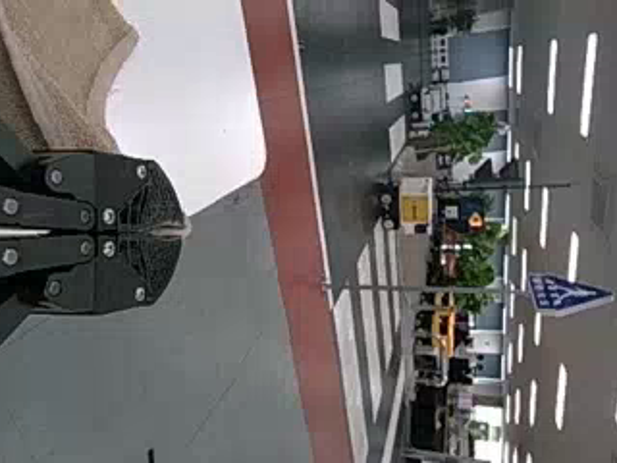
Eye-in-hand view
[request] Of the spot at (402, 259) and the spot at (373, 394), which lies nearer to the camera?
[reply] The spot at (373, 394)
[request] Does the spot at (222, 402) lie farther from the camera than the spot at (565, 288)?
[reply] No
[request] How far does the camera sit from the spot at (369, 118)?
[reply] 5.27 m
